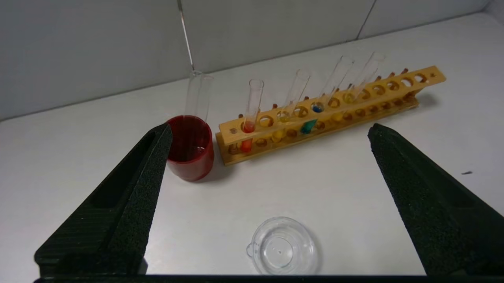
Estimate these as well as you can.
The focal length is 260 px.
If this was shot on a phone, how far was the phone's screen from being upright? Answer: 61 deg
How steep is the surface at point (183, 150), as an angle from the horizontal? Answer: 63 deg
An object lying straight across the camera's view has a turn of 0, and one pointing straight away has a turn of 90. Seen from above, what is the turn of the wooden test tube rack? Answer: 21 deg
